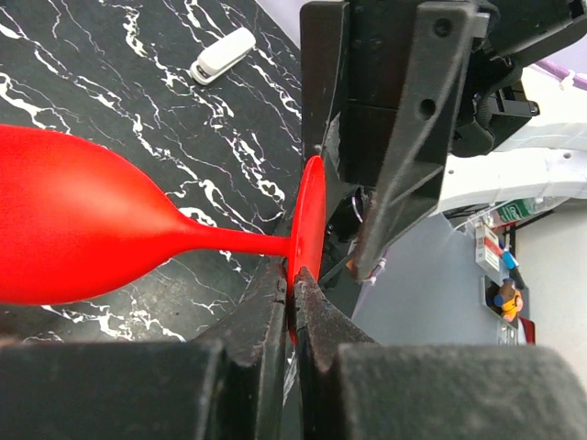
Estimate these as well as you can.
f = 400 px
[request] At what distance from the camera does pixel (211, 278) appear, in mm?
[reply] 425
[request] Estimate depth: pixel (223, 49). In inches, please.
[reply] 19
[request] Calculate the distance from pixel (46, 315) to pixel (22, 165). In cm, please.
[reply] 22
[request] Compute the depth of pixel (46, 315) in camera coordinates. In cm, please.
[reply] 32
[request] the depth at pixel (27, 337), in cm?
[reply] 31
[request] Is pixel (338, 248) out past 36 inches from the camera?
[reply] No.
